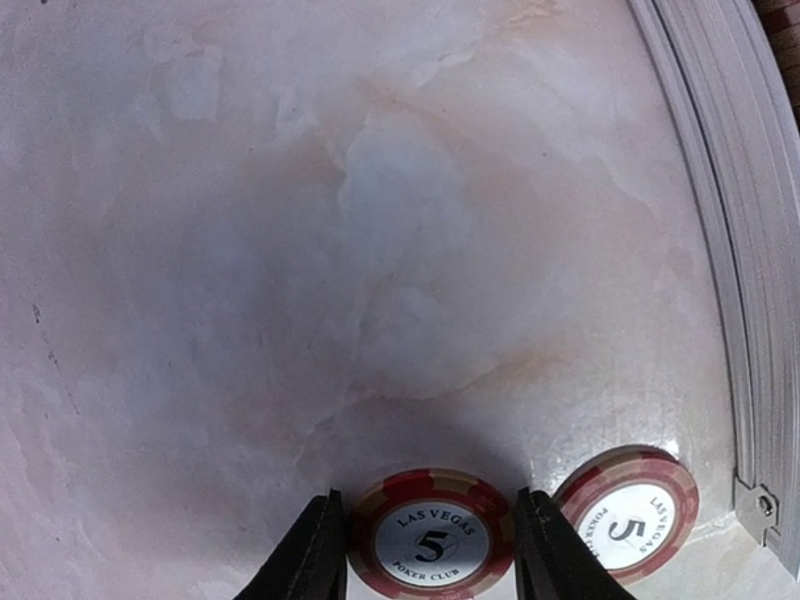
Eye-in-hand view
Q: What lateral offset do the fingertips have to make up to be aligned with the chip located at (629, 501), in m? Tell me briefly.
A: Should be 0.047m to the right.
